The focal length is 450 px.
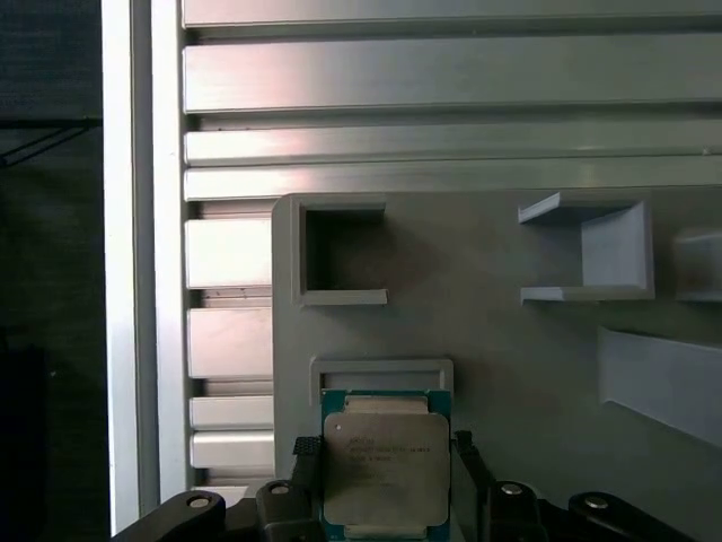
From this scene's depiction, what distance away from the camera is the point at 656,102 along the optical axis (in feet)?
0.662

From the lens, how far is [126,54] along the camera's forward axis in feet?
0.663

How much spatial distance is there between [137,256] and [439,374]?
0.470ft

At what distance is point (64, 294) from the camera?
3.449 ft

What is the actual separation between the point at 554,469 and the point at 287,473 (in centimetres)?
11.5

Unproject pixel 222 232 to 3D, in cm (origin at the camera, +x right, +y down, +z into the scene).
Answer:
(-6.1, -2.0, 20.2)

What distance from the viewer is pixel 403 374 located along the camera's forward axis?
0.182 meters

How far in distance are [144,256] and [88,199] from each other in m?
1.034

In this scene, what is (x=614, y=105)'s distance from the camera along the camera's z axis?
0.664ft

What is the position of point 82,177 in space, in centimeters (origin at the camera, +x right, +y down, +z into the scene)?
(-66.1, -23.5, 106.3)

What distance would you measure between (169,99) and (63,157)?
1.081 metres

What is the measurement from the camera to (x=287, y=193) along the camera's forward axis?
20.2 centimetres

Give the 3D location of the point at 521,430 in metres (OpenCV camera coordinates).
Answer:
(0.070, 0.067, 0.192)

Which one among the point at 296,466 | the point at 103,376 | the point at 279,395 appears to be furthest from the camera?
the point at 103,376

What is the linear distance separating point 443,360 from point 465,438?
0.037 m

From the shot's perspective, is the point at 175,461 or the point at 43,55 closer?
the point at 175,461

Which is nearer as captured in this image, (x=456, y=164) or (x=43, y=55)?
(x=456, y=164)

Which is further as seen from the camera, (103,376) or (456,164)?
(103,376)

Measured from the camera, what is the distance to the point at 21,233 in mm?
1058

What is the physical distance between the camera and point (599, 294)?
0.155m

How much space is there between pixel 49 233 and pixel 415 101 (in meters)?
1.149

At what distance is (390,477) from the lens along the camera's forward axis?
5.91 inches

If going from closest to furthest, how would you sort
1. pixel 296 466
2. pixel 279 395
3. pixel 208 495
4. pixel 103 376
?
pixel 208 495, pixel 296 466, pixel 279 395, pixel 103 376
